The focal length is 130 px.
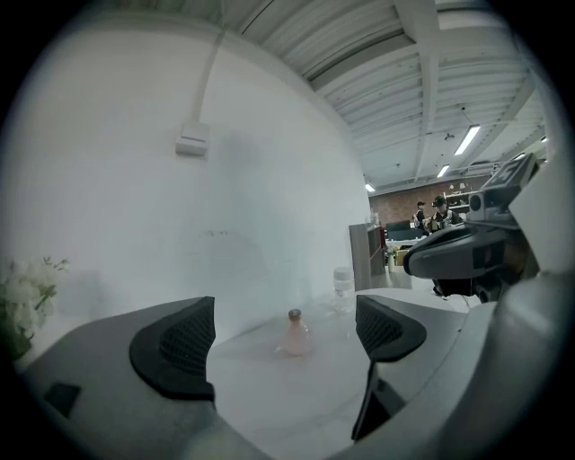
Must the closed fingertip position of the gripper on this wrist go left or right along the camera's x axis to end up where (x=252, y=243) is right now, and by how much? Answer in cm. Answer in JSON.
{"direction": "left", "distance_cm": 12.4}

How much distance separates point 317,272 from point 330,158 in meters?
0.85

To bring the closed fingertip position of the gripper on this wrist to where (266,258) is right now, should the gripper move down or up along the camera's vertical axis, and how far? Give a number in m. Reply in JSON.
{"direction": "down", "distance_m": 0.048}

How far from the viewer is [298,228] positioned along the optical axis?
23.51 inches

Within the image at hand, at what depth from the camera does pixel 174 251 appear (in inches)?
10.64

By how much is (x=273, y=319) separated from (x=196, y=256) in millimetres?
346

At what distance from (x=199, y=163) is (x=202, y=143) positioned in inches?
2.36

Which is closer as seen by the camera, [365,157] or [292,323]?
[292,323]

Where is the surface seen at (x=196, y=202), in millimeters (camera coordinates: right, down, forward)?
(-245, -70, 318)

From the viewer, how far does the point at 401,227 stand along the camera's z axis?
318.6 centimetres

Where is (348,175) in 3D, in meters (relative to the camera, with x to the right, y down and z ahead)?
(0.597, -0.532, 1.234)

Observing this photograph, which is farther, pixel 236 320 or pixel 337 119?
pixel 337 119

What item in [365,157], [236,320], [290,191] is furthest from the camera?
[365,157]

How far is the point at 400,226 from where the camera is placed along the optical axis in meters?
3.21

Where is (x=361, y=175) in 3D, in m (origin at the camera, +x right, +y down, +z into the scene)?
(1.045, -0.761, 1.720)

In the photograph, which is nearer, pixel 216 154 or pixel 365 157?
pixel 216 154

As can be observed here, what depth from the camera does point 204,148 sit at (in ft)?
1.00

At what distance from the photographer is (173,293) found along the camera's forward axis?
0.828ft

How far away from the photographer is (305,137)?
747 mm

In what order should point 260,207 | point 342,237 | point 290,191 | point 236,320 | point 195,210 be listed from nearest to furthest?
point 195,210, point 236,320, point 260,207, point 290,191, point 342,237

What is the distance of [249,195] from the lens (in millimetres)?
438

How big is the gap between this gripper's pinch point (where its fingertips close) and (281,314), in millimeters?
452

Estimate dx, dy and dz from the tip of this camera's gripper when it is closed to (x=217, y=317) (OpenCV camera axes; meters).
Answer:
(-0.205, 0.196, 0.205)

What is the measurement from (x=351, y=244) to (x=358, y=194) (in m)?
0.69

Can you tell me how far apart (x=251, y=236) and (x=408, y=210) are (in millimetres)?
7239

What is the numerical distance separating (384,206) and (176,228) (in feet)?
24.17

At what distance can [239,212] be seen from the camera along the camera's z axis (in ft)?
1.33
